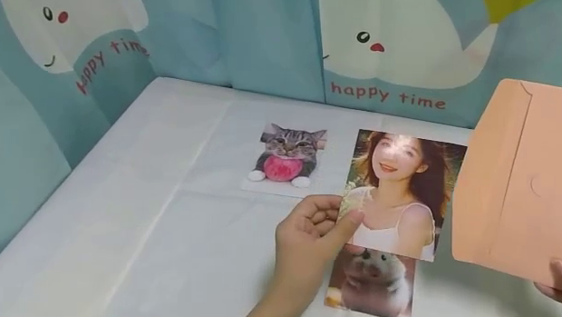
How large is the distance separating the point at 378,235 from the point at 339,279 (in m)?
0.143

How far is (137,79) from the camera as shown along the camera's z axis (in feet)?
2.625

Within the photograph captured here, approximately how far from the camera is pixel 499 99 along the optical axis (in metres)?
0.393

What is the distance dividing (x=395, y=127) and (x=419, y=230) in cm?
30.3

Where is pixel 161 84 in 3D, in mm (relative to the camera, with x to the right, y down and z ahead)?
(-205, -146, 792)

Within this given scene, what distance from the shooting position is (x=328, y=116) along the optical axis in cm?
70.7

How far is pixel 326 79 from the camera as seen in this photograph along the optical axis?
650mm

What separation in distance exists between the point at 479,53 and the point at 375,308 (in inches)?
14.66

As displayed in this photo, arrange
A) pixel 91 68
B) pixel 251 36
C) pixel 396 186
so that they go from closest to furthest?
pixel 396 186 < pixel 251 36 < pixel 91 68

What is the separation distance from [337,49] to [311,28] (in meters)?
0.048

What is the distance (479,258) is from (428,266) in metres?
0.107

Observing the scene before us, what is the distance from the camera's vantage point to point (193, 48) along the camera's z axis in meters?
0.700

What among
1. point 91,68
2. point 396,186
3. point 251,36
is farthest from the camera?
point 91,68

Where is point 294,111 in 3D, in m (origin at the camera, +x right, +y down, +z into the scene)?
(0.022, -0.088, 0.723)

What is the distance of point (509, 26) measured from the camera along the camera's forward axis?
46.1 centimetres

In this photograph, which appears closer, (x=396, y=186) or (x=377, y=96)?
(x=396, y=186)

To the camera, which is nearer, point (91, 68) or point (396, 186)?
point (396, 186)

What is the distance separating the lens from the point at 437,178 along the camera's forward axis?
0.395 m

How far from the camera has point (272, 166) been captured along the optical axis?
65.2 cm

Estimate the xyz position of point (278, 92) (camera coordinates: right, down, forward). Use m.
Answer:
(-0.005, -0.122, 0.720)

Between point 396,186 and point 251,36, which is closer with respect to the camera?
point 396,186

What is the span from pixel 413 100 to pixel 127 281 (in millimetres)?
455

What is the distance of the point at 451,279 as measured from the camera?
52.1 centimetres
